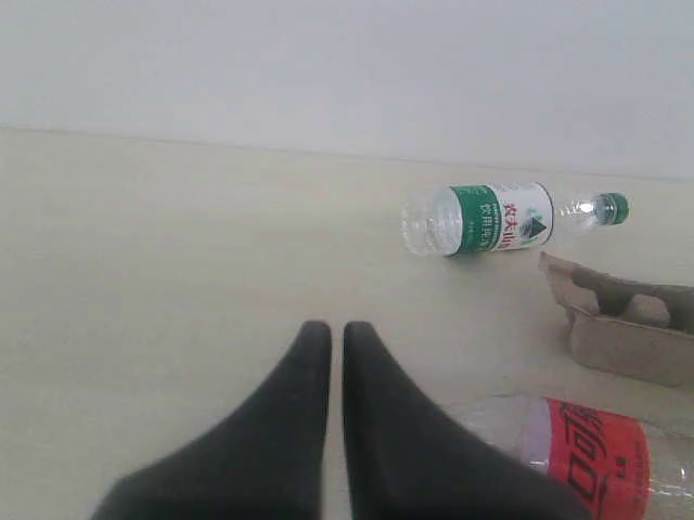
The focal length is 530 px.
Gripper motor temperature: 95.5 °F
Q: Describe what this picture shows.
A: Two clear plastic bottles, one with a green and white label and one with a red label, lie on a pale surface near a grey-brown molded carton piece, with dark gripper fingers in the foreground.
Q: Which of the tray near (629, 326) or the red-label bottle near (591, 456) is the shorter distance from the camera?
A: The red-label bottle.
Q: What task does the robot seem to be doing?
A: It seems to be picking up or sorting discarded packaging, though nothing is clearly held yet.
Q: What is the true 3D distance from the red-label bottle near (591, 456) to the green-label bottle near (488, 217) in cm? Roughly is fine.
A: 19 centimeters.
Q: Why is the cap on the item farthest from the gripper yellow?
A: The cap is not yellow; it is green.
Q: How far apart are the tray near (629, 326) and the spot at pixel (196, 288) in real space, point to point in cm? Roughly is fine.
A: 32 centimeters.
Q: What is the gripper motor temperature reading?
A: 95.5 °F
